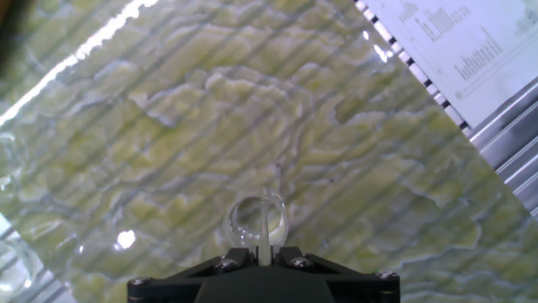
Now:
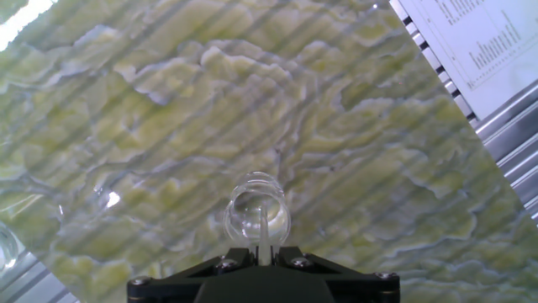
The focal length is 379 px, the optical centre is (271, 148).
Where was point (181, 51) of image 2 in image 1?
[187, 78]
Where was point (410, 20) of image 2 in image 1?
[395, 40]
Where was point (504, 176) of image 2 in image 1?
[504, 182]
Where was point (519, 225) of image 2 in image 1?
[526, 233]
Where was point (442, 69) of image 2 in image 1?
[430, 82]
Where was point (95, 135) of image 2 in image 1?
[110, 156]
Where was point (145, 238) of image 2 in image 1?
[155, 254]
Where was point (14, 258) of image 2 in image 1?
[32, 278]
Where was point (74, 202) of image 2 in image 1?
[90, 220]
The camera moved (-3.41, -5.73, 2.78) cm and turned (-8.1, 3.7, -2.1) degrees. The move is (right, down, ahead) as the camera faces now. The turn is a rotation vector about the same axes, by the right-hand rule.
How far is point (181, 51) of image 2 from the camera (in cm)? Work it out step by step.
Match in image 1: (187, 78)
Lens distortion: small
With the camera's turn undone = (187, 78) rotated by (8.1, -3.7, 2.1) degrees = (161, 15)
Shift in y = 15 − 51 = -36 px
Pixels from centre = 15 − 148 = -133 px
Depth = (focal length × move down − pixels from centre × move ahead) / shift = (379 × (-5.73) − (-133) × 2.78) / (-36) = (-2171.67 − (-369.74)) / (-36) = -1801.93 / (-36) = 50.1 cm
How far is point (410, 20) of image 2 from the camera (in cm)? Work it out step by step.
Match in image 1: (395, 40)
Lens distortion: small
With the camera's turn undone = (395, 40) rotated by (8.1, -3.7, 2.1) degrees = (379, -14)
Shift in y = -14 − 20 = -34 px
Pixels from centre = -14 − 148 = -162 px
Depth = (focal length × move down − pixels from centre × move ahead) / shift = (379 × (-5.73) − (-162) × 2.78) / (-34) = (-2171.67 − (-450.36)) / (-34) = -1721.31 / (-34) = 50.6 cm
